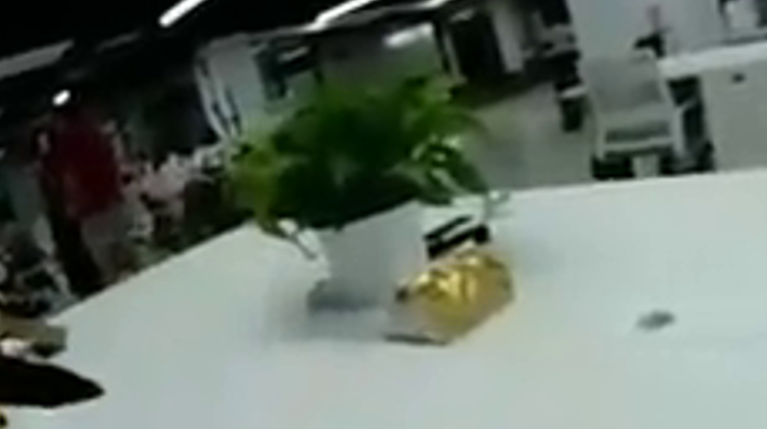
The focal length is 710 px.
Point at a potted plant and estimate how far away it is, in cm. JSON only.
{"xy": [370, 152], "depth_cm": 91.9}
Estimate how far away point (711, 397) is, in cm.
53.1
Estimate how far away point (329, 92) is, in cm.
91.6
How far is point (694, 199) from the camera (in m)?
1.083
